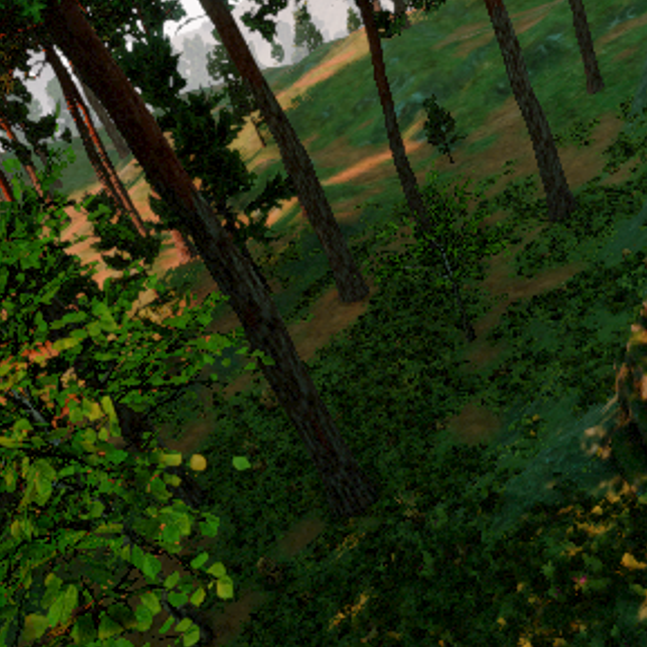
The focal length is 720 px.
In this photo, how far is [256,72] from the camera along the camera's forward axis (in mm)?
27229

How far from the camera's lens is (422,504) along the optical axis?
16.9 metres

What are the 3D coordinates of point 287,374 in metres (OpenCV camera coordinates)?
(-0.81, 1.31, 17.00)

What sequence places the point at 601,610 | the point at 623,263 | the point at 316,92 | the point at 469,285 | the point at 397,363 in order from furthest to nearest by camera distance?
1. the point at 316,92
2. the point at 469,285
3. the point at 397,363
4. the point at 623,263
5. the point at 601,610

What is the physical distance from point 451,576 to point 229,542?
28.7 ft

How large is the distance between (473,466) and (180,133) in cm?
1834

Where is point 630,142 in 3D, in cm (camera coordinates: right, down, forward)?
(1289, -734, 3094)

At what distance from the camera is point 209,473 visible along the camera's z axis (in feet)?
76.6

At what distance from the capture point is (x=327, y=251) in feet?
98.9

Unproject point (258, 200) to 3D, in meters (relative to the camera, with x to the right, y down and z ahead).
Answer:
(-2.77, -5.17, 32.94)

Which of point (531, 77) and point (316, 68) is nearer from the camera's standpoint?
point (531, 77)

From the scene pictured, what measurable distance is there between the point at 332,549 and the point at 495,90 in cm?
3710

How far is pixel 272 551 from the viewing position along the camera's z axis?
18.4m

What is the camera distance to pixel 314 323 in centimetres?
3028

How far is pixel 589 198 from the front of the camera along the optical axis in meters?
27.9

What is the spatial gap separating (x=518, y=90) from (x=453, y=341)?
31.2 feet

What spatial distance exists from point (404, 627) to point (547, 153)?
20265 mm

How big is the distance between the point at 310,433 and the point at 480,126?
31.3 metres

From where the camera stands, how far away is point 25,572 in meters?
6.42

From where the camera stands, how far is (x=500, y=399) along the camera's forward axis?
64.3 ft

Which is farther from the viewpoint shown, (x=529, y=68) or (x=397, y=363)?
(x=529, y=68)

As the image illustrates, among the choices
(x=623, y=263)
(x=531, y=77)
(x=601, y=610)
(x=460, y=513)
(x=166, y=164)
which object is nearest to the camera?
(x=601, y=610)

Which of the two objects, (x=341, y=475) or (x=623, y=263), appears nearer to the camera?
(x=341, y=475)
